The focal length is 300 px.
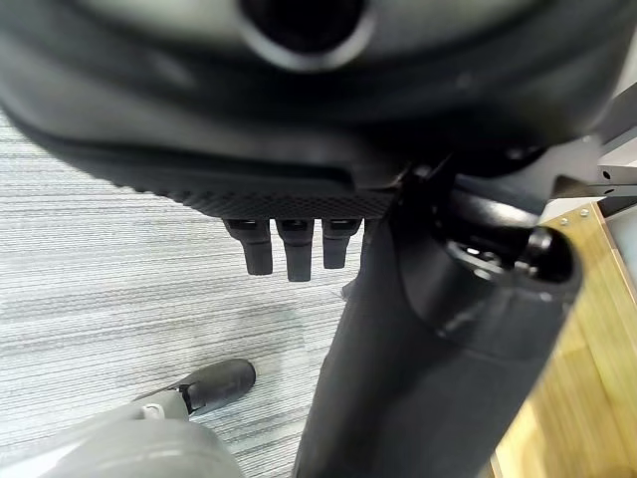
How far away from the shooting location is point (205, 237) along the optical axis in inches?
21.70

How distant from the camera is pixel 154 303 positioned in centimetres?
51.4

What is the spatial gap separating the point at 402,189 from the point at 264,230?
7.9 cm

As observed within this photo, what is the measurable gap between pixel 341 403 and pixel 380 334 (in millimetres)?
24

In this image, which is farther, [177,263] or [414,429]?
[177,263]

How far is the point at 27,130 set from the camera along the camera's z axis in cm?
5.3

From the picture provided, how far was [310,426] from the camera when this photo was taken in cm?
8.9

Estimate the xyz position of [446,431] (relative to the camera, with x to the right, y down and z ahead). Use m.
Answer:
(0.023, 0.036, 0.061)

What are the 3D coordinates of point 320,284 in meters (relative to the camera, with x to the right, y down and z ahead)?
(-0.024, 0.067, 0.605)

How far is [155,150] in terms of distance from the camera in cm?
5.5

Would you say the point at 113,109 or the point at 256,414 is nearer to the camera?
the point at 113,109

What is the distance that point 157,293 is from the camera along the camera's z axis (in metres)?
0.518

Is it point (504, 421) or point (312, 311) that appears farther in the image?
point (312, 311)

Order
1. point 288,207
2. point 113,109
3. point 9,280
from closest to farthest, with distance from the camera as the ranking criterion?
point 113,109 < point 288,207 < point 9,280

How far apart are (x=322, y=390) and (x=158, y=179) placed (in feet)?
0.213

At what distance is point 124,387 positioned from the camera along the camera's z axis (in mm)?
488

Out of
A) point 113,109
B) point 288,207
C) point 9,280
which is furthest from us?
point 9,280

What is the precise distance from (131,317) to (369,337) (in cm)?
56.4

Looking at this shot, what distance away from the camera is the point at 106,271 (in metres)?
0.503

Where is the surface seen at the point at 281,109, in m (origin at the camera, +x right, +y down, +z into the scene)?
(-0.008, -0.023, 0.050)

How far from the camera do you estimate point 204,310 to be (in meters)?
0.534

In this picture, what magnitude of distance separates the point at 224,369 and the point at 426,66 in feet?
1.797

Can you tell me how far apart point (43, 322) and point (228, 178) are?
60.3 cm
